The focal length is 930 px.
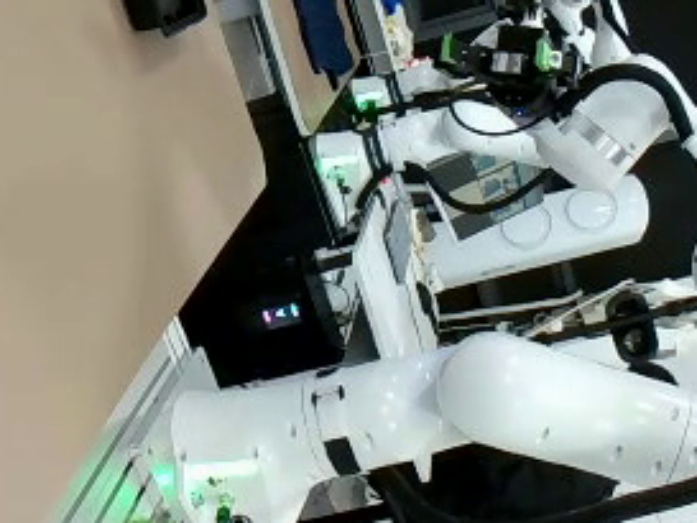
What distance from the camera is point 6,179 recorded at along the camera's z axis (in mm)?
499

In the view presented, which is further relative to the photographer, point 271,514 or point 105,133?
point 271,514

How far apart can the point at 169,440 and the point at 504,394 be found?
34.4cm

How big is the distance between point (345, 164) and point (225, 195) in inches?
45.08

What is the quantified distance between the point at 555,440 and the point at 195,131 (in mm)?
436

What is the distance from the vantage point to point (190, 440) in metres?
0.916

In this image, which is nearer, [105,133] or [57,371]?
[57,371]

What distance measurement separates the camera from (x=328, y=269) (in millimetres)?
2275

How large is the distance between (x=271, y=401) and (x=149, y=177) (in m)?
0.314

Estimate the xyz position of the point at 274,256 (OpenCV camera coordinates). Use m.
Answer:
(-0.169, -0.012, 2.102)

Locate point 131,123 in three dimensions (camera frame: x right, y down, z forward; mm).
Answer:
(-169, -106, 700)

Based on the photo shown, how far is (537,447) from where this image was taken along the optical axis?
83.2 centimetres

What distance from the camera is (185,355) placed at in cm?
103.1

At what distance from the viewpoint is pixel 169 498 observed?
87.8 centimetres

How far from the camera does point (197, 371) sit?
1.040 m

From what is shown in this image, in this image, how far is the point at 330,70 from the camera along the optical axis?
7.480 ft

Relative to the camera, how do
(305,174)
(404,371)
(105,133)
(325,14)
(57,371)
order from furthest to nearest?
(325,14)
(305,174)
(404,371)
(105,133)
(57,371)

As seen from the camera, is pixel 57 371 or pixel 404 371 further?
pixel 404 371

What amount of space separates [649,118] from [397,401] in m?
0.423

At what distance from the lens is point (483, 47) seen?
943 millimetres

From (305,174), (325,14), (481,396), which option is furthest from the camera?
(325,14)

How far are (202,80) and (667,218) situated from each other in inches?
174.83

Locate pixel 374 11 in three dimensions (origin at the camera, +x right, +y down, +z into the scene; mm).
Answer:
(73, -808, 2916)
